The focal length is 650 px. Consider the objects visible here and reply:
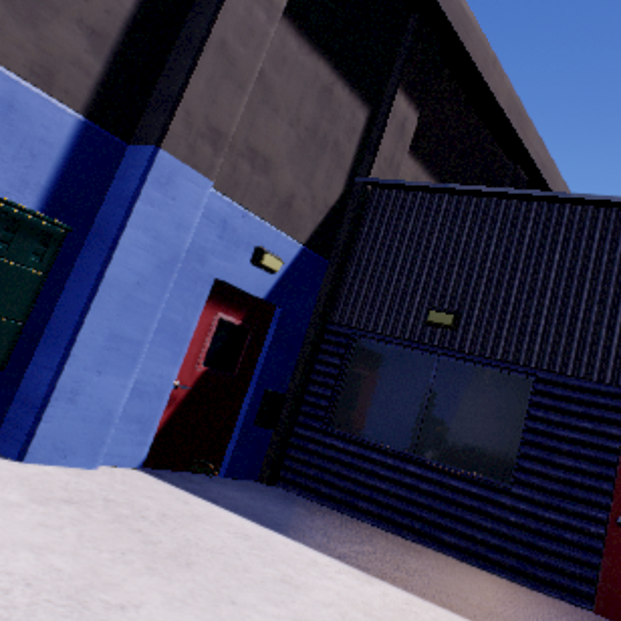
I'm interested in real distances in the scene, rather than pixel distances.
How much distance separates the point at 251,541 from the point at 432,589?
1.82m

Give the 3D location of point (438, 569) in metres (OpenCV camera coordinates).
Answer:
(1.51, 2.86, 7.64)

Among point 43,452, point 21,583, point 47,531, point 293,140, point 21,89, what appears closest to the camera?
point 21,583

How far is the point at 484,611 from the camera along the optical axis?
6299mm

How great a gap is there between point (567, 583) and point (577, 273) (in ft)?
12.6

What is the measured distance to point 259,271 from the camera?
9.53 m

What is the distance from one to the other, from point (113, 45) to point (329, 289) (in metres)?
4.92

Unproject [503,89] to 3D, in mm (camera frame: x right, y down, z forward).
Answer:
(4304, -4946, 13386)

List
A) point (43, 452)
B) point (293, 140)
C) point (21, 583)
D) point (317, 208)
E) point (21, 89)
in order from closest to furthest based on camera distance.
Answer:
point (21, 583) < point (21, 89) < point (43, 452) < point (293, 140) < point (317, 208)

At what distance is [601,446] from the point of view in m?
7.85

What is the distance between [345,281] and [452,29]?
17.2ft

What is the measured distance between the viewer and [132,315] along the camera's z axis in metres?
7.78

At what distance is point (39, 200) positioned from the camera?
719 cm

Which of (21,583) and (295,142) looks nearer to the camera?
(21,583)

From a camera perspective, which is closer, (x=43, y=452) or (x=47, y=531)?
(x=47, y=531)

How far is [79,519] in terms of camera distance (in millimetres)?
5716

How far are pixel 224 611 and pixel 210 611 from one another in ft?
0.34

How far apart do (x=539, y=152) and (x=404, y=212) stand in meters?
7.27

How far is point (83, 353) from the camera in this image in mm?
7419

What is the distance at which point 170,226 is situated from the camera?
791 cm

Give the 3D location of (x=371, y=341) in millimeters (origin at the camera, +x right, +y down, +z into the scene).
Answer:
(1024, 425, 10256)

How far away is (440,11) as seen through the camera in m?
10.9

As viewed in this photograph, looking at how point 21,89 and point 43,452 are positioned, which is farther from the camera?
point 43,452
